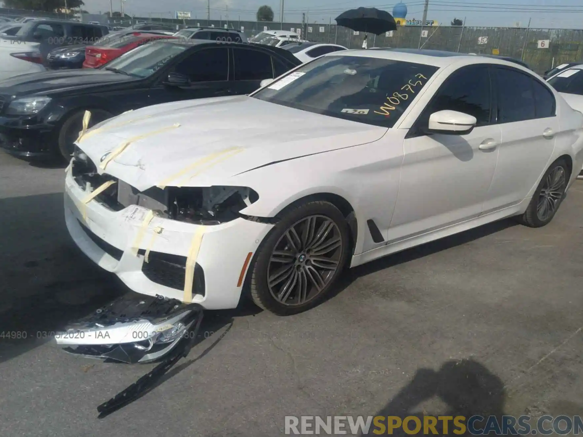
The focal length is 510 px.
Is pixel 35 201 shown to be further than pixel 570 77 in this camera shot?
No

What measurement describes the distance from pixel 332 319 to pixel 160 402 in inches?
50.7

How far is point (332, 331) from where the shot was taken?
3304 millimetres

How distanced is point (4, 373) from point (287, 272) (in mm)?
1650

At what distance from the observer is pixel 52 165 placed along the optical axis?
21.4 feet

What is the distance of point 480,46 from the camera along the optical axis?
26718 millimetres

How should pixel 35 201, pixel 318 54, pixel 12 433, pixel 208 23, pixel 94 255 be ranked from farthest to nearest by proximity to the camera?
pixel 208 23 → pixel 318 54 → pixel 35 201 → pixel 94 255 → pixel 12 433

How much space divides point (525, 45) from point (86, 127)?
26.8 meters

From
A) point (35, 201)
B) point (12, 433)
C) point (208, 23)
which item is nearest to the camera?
point (12, 433)

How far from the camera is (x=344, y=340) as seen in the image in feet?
10.6

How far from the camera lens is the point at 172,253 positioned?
112 inches

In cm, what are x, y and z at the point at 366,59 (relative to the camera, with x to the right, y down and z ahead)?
(65, -138, 442)

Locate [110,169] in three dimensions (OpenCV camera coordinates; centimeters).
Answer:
(-112, -30, 316)

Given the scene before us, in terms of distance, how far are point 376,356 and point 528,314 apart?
4.55 feet

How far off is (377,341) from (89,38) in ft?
56.5

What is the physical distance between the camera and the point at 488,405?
278cm

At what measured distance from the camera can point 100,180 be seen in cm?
344

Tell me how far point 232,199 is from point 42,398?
1.40m

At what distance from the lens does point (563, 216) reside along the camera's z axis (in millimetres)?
6067

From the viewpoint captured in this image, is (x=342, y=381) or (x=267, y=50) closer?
(x=342, y=381)

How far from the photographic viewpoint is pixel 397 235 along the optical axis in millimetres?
3815

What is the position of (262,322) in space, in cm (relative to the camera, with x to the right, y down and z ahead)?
(-19, 67, 334)
